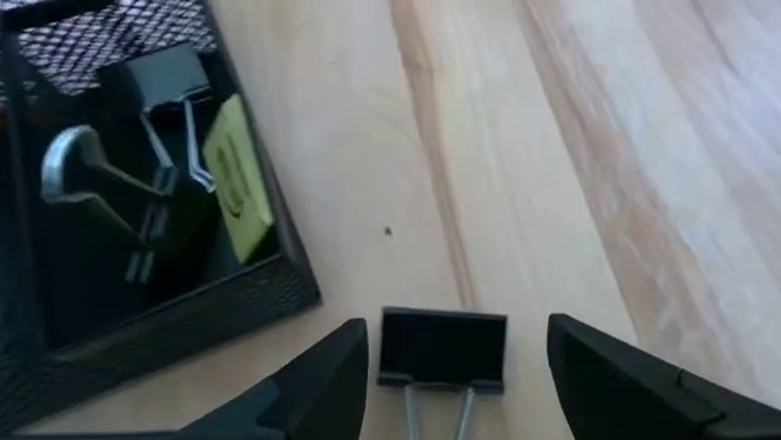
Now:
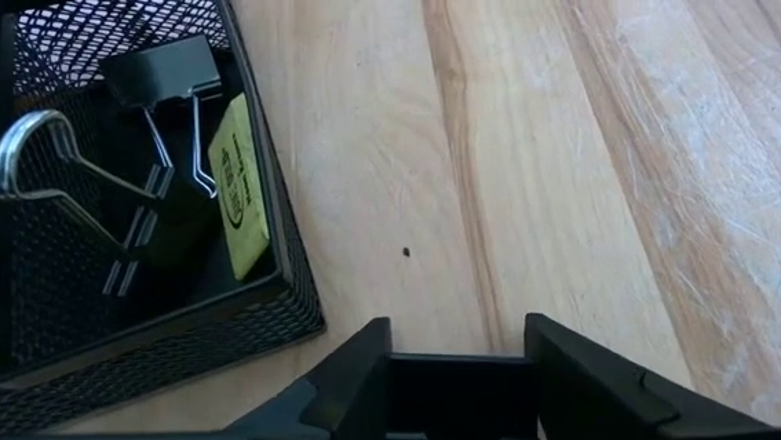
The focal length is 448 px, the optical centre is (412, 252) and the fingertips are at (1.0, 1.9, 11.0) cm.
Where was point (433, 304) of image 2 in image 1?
[413, 274]
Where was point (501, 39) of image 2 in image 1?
[463, 34]
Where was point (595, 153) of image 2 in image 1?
[549, 136]
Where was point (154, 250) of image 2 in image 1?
[166, 240]
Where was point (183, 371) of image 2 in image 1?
[202, 344]
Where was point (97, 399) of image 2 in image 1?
[131, 373]
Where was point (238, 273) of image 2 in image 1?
[241, 256]
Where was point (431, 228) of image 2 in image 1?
[409, 208]
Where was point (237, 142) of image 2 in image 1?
[232, 142]
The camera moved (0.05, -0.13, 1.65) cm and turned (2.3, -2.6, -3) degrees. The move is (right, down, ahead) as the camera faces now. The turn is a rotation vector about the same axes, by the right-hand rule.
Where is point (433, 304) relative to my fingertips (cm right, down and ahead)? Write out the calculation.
Same point in image 1: (413, 274)
Lens distortion: small
Without the rotation = (413, 274) rotated by (-2.3, 2.6, 3) degrees = (432, 293)
Disparity in y = 293 − 304 = -11 px
Pixels from centre = 293 − 252 = 41 px
Depth = (focal length × move down − pixels from centre × move ahead) ÷ disparity = (448 × (-0.13) − 41 × 1.65) ÷ (-11) = (-58.24 − 67.65) ÷ (-11) = -125.89 ÷ (-11) = 11.4 cm
Right of the camera = (x − centre x) × depth ÷ focal length = (433 − 412) × 11.4 ÷ 448 = 0.5 cm
Down from the camera = (y − centre y) × depth ÷ focal length = (304 − 252) × 11.4 ÷ 448 = 1.3 cm
Offset = (right, down, depth) − fingertips = (0.5, 1.3, 11.4) − (1.0, 1.9, 11.0) = (-0.5, -0.6, 0.4) cm
Is that point where the fingertips would close? maybe
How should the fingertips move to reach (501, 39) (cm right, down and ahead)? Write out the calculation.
Same point in image 1: (463, 34)
Lens distortion: small
Without the rotation = (463, 34) rotated by (-2.3, 2.6, 3) degrees = (493, 58)
Disparity in y = 58 − 39 = 19 px
Pixels from centre = 58 − 252 = -194 px
Depth = (focal length × move down − pixels from centre × move ahead) ÷ disparity = (448 × (-0.13) − (-194) × 1.65) ÷ 19 = (-58.24 − (-320.1)) ÷ 19 = 261.86 ÷ 19 = 13.8 cm
Right of the camera = (x − centre x) × depth ÷ focal length = (501 − 412) × 13.8 ÷ 448 = 2.7 cm
Down from the camera = (y − centre y) × depth ÷ focal length = (39 − 252) × 13.8 ÷ 448 = -6.6 cm
Offset = (right, down, depth) − fingertips = (2.7, -6.6, 13.8) − (1.0, 1.9, 11.0) = (1.7, -8.5, 2.8) cm
Is that point where the fingertips would close? no
